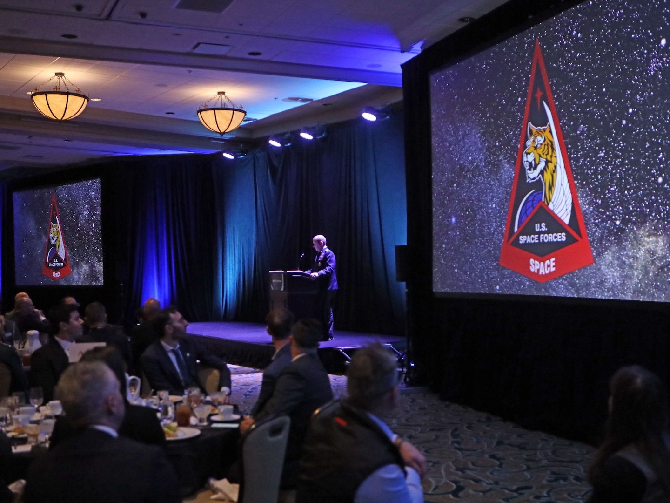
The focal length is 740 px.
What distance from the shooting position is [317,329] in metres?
3.63

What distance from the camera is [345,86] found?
10.6 metres

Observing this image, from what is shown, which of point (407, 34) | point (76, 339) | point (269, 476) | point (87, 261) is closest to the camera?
point (269, 476)

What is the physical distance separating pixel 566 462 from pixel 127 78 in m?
7.44

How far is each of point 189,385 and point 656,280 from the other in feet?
10.2

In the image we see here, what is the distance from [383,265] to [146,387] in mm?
6478

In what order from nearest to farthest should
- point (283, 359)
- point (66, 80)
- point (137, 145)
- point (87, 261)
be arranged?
point (283, 359) → point (66, 80) → point (137, 145) → point (87, 261)

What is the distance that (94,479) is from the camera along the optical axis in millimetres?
1836

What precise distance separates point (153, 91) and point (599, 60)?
6.99 m

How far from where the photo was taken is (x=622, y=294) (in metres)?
5.13

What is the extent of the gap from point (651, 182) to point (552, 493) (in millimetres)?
2119

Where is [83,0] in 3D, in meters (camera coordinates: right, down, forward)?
(-2.23, -2.22, 6.53)

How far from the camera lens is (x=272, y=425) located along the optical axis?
9.70 ft

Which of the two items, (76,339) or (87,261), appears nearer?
(76,339)

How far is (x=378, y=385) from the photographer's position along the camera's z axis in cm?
200

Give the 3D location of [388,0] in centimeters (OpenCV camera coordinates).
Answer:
(49, -229, 673)

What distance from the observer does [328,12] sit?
6.98 metres

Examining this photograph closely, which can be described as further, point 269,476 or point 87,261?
point 87,261

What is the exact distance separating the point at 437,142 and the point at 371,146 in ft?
12.2

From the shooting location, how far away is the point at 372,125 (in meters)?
11.0

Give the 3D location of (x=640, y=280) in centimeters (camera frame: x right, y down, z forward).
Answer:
(206, 19, 498)

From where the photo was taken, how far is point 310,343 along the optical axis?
11.8 feet

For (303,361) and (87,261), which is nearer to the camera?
(303,361)
